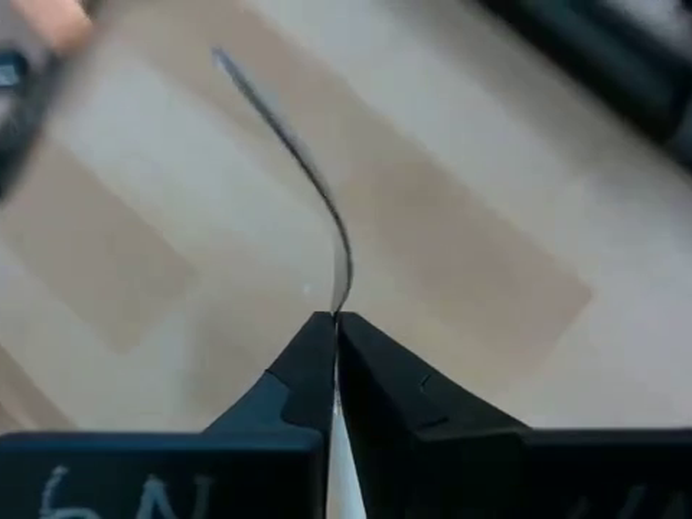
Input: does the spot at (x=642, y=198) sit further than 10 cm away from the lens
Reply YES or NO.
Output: YES.
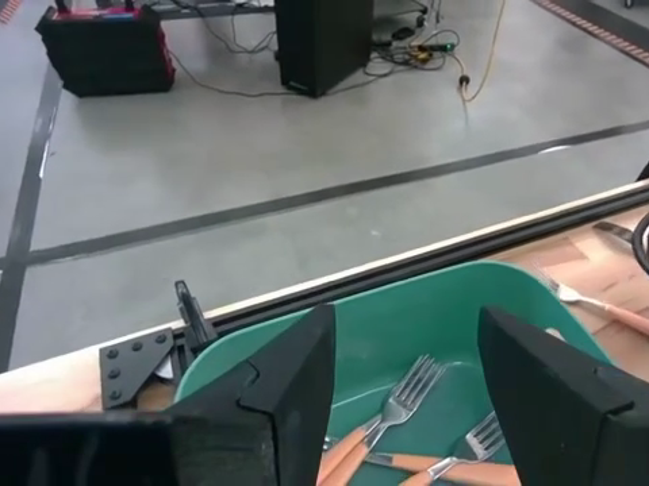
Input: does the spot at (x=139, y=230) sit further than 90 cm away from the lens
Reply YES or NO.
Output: YES.
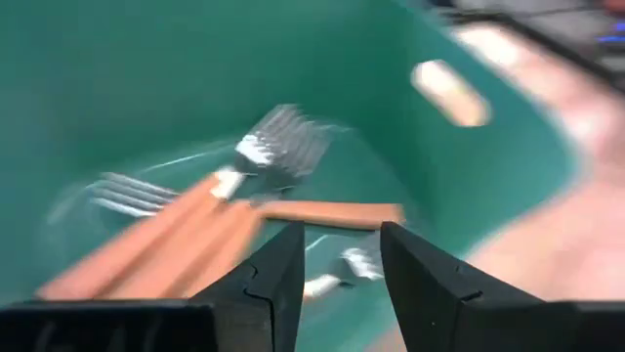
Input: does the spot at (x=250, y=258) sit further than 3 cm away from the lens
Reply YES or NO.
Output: YES.
